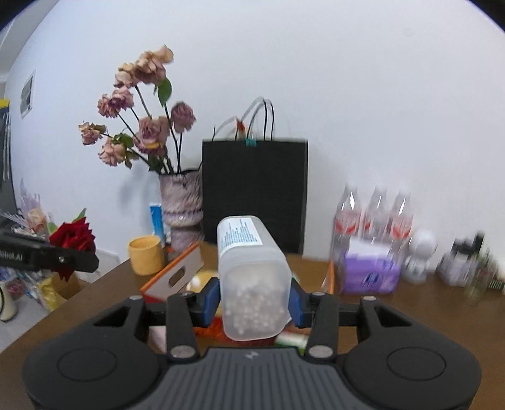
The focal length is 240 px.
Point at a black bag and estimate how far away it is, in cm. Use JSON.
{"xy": [258, 178], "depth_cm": 52.8}
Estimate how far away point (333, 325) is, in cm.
7.1
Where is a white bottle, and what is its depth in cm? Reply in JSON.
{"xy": [376, 218], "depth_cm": 53.4}
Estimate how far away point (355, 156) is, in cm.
54.8
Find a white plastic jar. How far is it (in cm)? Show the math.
Location: (255, 272)
Edges: (219, 280), (291, 273)
Size in the image = √((291 - 219)² + (280 - 273)²) = 72 px
Actual size ≈ 3.9 cm
Distance from the camera = focal length × actual size / size in the image = 240 × 3.9 / 72 = 13.0 cm
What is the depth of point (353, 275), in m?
0.477
